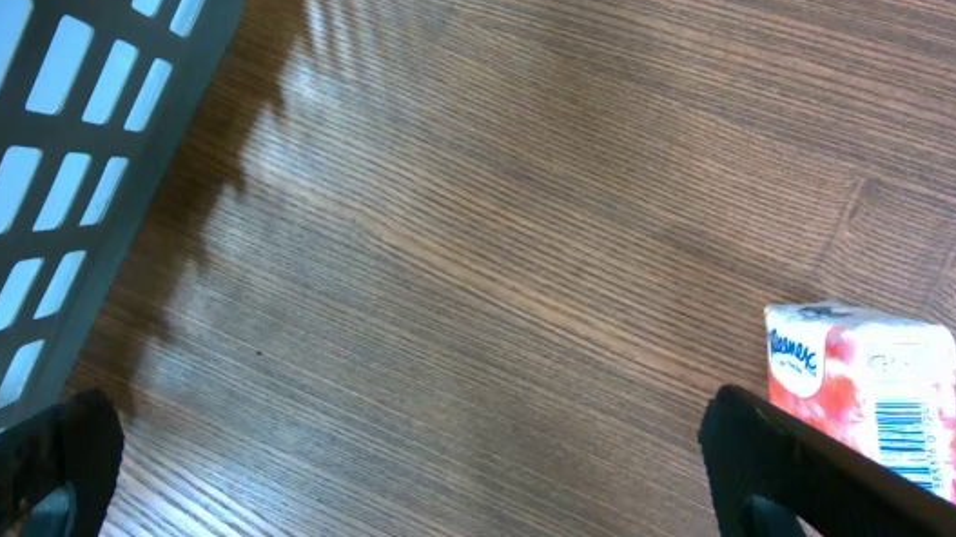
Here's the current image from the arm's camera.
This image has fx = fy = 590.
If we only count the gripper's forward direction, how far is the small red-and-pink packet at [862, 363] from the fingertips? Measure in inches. 2.2in
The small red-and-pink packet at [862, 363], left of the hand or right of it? Right
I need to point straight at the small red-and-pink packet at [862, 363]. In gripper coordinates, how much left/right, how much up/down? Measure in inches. Right 4.9in, down 1.5in
